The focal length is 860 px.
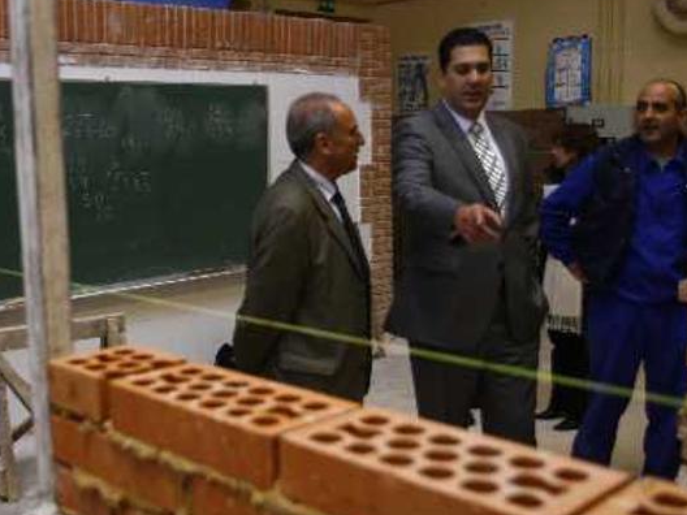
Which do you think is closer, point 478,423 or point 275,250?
point 275,250

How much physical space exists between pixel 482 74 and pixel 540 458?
1.95m

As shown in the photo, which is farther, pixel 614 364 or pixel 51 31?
pixel 614 364

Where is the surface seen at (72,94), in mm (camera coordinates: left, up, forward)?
(1478, 893, 4560)

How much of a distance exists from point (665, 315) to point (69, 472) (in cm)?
246

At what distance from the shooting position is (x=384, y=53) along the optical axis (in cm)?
636

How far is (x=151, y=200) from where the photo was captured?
5.08 metres

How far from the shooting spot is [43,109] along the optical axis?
133 centimetres

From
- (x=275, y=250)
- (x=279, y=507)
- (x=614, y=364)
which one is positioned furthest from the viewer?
(x=614, y=364)

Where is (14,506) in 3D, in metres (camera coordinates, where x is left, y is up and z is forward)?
(1.47, -1.12, 3.70)

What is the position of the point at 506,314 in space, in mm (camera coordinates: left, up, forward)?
(-516, -181, 2797)

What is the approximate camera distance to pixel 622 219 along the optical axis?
3.30 meters

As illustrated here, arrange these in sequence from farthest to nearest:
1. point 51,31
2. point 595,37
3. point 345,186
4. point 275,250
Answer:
1. point 595,37
2. point 345,186
3. point 275,250
4. point 51,31

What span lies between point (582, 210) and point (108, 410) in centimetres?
253

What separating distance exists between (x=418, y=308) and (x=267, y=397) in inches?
60.8

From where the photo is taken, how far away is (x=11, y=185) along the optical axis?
4460mm

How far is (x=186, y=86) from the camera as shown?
5158 millimetres

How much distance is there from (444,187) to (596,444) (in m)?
1.37

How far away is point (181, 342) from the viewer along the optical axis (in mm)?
5393

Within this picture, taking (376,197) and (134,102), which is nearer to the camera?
(134,102)

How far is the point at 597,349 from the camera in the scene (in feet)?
11.2

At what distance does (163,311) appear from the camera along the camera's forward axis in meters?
5.27

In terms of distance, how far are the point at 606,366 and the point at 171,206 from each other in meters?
2.84
